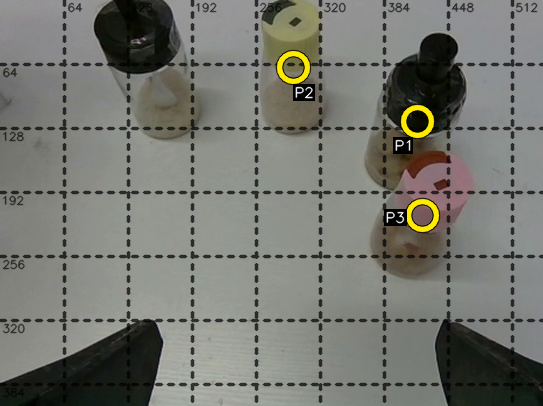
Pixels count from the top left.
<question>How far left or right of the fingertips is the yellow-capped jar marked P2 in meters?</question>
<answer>left by 0.003 m</answer>
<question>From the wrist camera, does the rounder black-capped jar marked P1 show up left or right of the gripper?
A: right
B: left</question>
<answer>A</answer>
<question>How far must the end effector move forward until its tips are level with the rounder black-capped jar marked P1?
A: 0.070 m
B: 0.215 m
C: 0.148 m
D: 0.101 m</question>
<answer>B</answer>
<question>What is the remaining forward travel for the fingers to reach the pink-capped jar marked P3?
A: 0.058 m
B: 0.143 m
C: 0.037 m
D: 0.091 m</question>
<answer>B</answer>
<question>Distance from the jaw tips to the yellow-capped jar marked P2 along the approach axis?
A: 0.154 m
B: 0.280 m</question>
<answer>B</answer>
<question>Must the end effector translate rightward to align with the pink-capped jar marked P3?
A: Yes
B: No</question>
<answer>A</answer>
